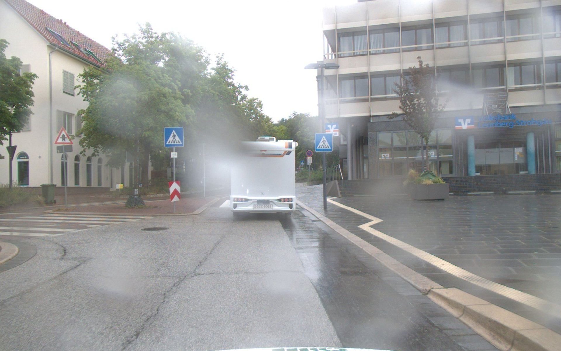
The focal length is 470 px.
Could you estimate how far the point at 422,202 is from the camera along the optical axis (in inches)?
869

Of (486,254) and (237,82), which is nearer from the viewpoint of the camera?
(486,254)

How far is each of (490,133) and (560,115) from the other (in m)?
4.31

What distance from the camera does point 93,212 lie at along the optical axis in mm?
19327

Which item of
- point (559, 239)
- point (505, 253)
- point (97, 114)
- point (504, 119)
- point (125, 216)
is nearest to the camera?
point (505, 253)

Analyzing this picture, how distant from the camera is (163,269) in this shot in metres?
7.72

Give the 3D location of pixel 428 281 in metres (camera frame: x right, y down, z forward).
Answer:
(1.99, 1.44, 6.56)

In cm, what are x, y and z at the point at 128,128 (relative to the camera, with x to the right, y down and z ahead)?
(-676, -182, 2037)

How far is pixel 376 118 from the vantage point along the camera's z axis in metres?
37.3

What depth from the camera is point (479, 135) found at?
3222cm

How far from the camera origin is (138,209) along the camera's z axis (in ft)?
66.2

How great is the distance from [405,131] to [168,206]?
58.7ft

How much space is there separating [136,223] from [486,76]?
3647cm

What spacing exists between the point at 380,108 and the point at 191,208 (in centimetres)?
2095

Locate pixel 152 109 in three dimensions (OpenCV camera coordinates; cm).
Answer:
(-624, -283, 2212)

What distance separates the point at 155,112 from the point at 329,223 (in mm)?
10231

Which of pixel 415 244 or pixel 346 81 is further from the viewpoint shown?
pixel 346 81

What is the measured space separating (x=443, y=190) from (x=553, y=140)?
13.4 m

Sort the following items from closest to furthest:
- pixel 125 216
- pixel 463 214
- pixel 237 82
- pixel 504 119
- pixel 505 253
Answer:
1. pixel 505 253
2. pixel 463 214
3. pixel 125 216
4. pixel 504 119
5. pixel 237 82

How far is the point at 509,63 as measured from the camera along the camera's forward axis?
3599 centimetres

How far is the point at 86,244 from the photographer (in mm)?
10808

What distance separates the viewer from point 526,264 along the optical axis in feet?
23.9

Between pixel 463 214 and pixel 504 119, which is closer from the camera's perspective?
pixel 463 214
